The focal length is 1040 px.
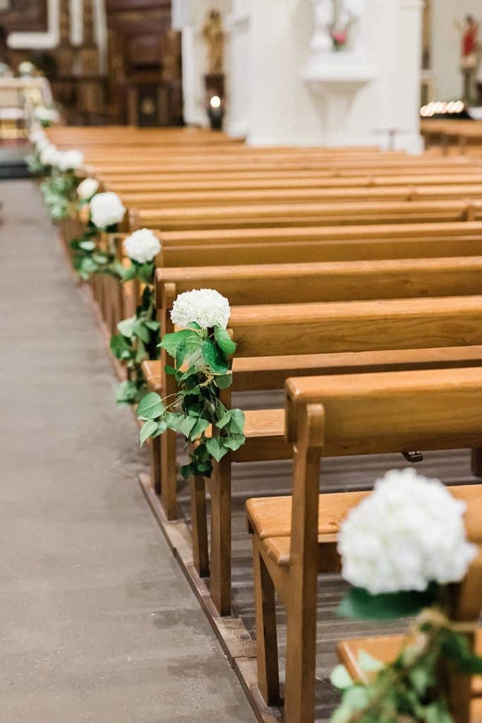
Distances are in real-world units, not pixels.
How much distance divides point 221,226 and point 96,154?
4.02 metres

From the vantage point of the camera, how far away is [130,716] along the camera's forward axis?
7.04ft

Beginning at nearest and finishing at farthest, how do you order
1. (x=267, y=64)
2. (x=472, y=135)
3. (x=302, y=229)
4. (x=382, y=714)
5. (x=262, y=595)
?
(x=382, y=714) → (x=262, y=595) → (x=302, y=229) → (x=267, y=64) → (x=472, y=135)

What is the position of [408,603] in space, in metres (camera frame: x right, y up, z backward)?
(0.20, -0.28, -1.22)

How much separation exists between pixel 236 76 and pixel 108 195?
679 centimetres

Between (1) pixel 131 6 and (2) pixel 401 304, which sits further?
(1) pixel 131 6

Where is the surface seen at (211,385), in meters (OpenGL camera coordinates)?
(-0.07, -0.06, -2.40)

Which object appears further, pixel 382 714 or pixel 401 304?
pixel 401 304

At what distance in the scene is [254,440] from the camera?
2.63 metres

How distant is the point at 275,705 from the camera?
7.09ft

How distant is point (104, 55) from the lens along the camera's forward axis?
19953 millimetres

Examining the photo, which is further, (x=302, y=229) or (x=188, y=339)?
(x=302, y=229)

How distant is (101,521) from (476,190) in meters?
2.71

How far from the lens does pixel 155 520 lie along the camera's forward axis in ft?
10.6

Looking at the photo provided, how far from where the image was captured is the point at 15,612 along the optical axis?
2.61 m

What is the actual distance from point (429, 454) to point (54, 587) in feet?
5.11

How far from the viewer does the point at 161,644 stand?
8.03 feet

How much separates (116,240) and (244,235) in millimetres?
859

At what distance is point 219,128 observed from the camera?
12.2 meters

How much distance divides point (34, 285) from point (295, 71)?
3.19 m

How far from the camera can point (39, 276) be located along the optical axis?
25.3 ft

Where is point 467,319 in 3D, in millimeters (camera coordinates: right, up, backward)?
(540, 100, -2484)

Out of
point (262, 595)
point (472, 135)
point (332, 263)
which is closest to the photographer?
point (262, 595)
